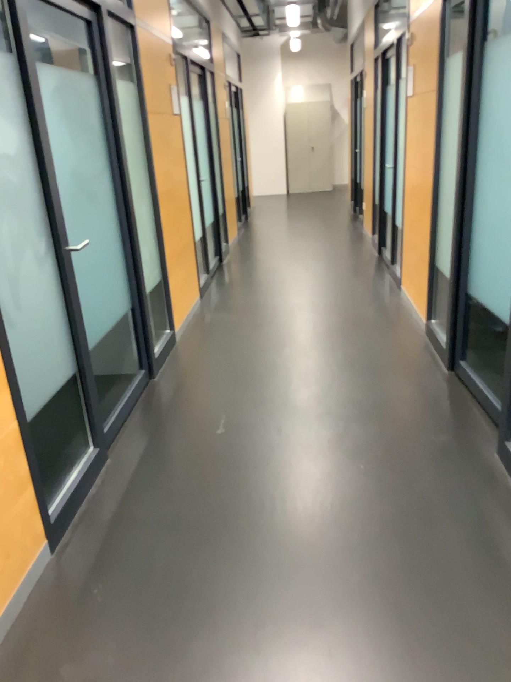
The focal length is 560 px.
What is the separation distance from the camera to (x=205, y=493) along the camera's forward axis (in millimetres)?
2385

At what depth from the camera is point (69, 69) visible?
2.99m

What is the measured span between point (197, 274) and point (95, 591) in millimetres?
3393

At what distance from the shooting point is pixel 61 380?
237 cm

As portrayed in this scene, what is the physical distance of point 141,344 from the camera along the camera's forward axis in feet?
11.2

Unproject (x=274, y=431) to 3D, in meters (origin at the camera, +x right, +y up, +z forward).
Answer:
(0.10, -0.50, 2.82)

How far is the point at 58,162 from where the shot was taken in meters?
2.48

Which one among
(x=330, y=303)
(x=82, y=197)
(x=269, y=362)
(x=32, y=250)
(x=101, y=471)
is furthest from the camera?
(x=330, y=303)

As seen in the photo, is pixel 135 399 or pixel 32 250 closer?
pixel 32 250

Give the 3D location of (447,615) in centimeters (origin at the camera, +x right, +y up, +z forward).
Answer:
(59, -86, 171)

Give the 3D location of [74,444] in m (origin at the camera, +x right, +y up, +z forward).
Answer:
(-0.92, -0.57, 2.86)

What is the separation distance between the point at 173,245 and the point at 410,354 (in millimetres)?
1854

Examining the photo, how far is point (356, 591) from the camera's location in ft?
5.97

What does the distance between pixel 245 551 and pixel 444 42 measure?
120 inches

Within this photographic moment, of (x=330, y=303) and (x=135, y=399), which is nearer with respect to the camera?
(x=135, y=399)

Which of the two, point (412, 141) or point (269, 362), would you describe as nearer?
point (269, 362)

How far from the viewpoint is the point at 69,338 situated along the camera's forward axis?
2.39 m

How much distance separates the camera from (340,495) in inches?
90.6

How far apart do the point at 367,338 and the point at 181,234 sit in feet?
5.36

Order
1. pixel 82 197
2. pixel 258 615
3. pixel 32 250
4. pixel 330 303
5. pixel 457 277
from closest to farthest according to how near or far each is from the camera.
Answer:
pixel 258 615 < pixel 32 250 < pixel 82 197 < pixel 457 277 < pixel 330 303

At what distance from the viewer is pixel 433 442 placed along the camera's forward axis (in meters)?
2.64

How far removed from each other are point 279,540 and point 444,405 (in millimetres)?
1362

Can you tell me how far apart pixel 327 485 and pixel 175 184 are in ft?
8.58
